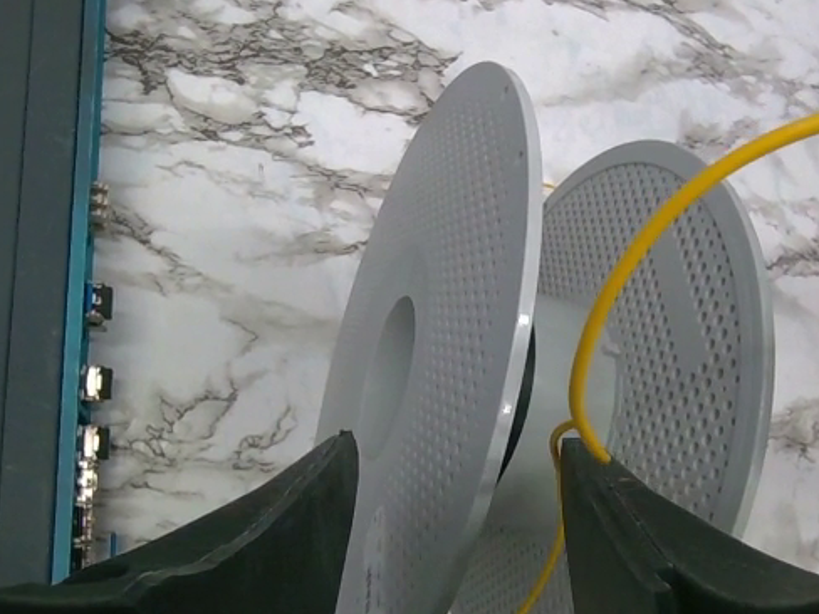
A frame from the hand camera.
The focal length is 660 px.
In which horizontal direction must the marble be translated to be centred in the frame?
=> Right.
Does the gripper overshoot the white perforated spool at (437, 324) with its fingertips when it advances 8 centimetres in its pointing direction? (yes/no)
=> Yes.
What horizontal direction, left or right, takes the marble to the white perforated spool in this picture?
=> Right.
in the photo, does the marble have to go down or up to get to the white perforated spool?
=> Down.
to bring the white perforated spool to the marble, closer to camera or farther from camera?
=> Farther.
